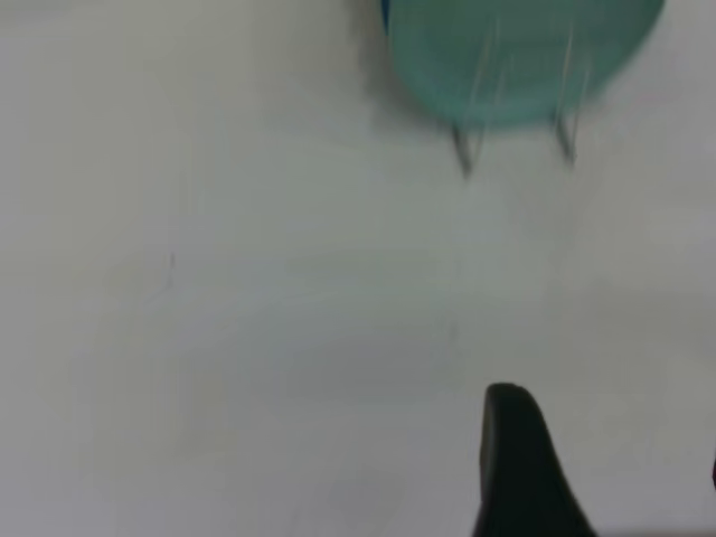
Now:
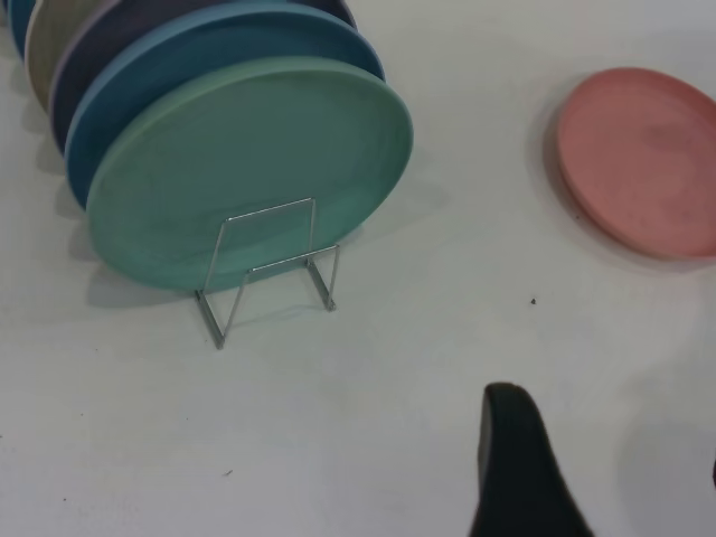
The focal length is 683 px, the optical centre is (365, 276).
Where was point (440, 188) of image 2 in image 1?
[693, 77]
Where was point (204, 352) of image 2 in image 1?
[453, 173]
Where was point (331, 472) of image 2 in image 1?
[551, 279]
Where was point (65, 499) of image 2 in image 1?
[333, 251]
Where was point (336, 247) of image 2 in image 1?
[582, 108]
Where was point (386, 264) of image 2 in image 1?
[629, 131]
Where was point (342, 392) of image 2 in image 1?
[571, 221]
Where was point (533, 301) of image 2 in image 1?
out of view
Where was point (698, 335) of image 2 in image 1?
out of view
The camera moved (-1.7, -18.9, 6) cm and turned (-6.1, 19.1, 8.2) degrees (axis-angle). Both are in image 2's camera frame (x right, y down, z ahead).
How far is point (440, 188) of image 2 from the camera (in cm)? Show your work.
In image 1: (693, 77)
Lens distortion: small
Corrected for the turn = (693, 77) rotated by (6.1, -19.1, -8.2) degrees = (417, -11)
Disparity in y = -11 - 188 = -199 px
Pixels from centre = -11 - 276 = -287 px
Depth = (focal length * move down - pixels from centre * move ahead) / disparity = (683 * (-18.9) - (-287) * 6) / (-199) = (-12908.7 - (-1722)) / (-199) = -11186.7 / (-199) = 56.2 cm
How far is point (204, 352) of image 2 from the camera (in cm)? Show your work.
In image 1: (453, 173)
Lens distortion: small
Corrected for the turn = (453, 173) rotated by (6.1, -19.1, -8.2) degrees = (201, 99)
Disparity in y = 99 - 352 = -253 px
Pixels from centre = 99 - 276 = -177 px
Depth = (focal length * move down - pixels from centre * move ahead) / disparity = (683 * (-18.9) - (-177) * 6) / (-253) = (-12908.7 - (-1062)) / (-253) = -11846.7 / (-253) = 46.8 cm
